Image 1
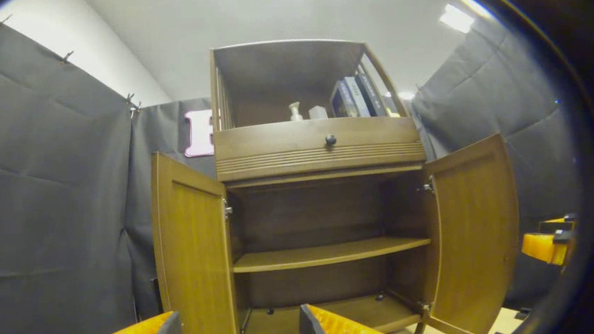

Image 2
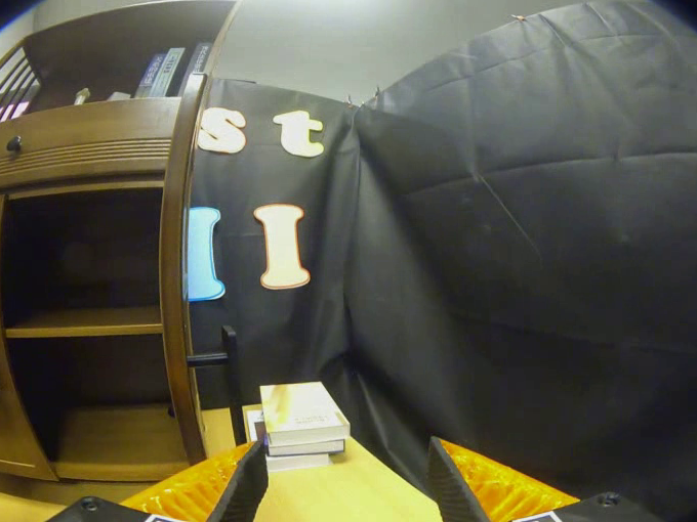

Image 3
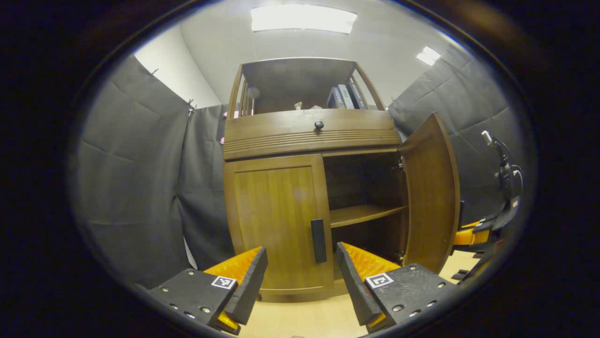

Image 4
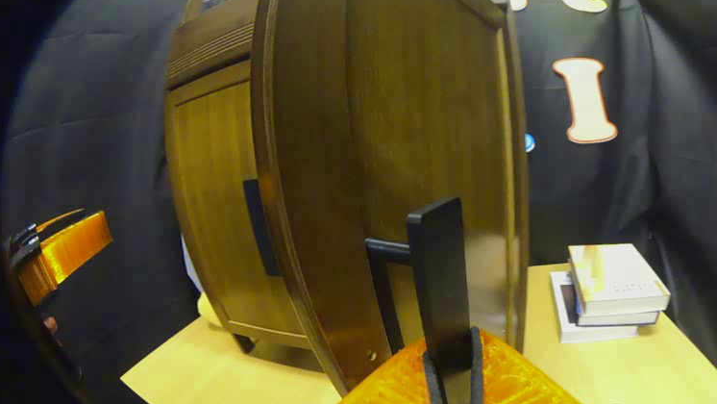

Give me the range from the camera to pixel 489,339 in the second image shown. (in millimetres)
650
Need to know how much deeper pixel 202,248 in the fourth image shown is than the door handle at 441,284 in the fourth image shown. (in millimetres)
391
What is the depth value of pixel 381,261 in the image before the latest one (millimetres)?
79
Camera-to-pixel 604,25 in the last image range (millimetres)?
653
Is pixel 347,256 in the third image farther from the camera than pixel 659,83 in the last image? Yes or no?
no
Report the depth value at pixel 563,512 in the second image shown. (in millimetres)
49
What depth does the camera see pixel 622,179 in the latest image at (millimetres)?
731
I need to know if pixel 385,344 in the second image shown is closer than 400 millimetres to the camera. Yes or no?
no
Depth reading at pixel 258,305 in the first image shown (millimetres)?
760
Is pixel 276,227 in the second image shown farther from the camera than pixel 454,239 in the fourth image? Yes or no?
yes
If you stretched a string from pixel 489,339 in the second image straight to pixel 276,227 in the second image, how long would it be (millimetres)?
797
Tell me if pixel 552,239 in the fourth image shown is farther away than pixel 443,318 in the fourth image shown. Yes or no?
yes
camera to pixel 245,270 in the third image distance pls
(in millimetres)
81
